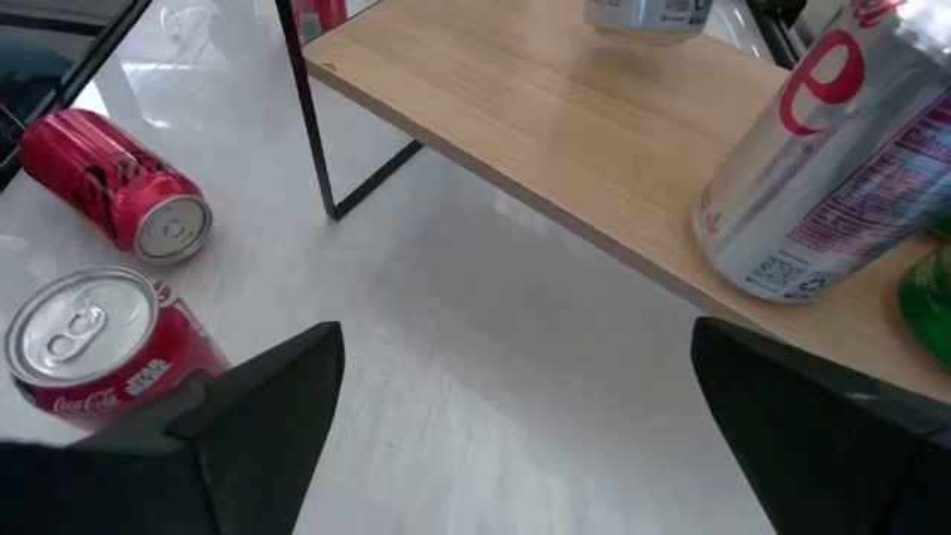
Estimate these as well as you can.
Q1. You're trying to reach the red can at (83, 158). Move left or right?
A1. left

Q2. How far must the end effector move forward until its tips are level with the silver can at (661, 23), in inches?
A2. 7.7 inches

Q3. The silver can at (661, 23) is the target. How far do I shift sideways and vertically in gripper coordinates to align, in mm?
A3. right by 90 millimetres, up by 89 millimetres

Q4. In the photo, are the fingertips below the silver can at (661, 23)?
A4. yes

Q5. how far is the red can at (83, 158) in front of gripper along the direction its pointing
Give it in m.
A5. 0.219 metres

